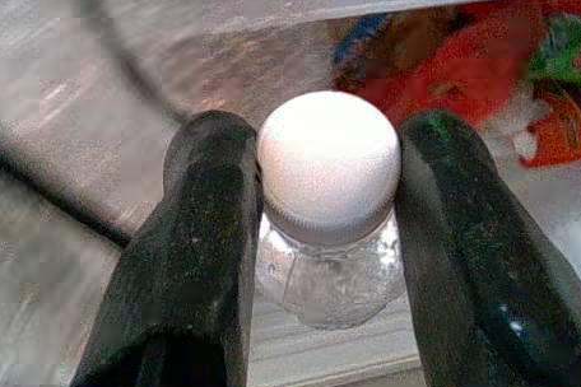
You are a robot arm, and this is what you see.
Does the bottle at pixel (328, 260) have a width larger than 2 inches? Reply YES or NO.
NO

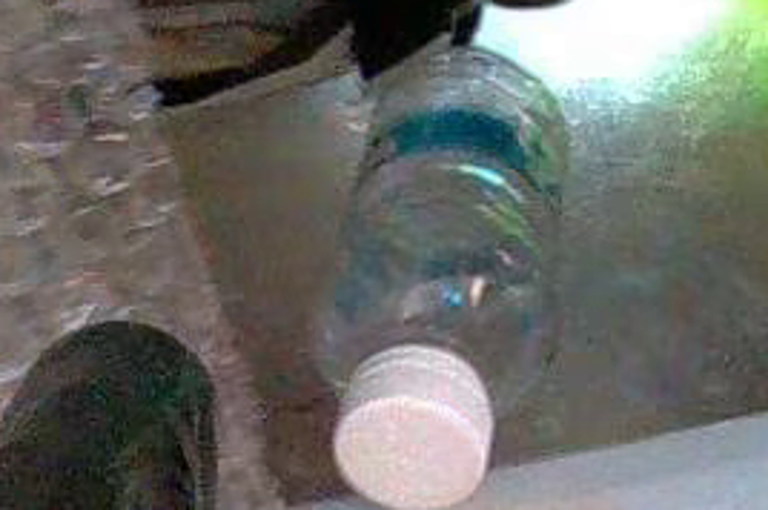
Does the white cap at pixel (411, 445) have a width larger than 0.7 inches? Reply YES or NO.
YES

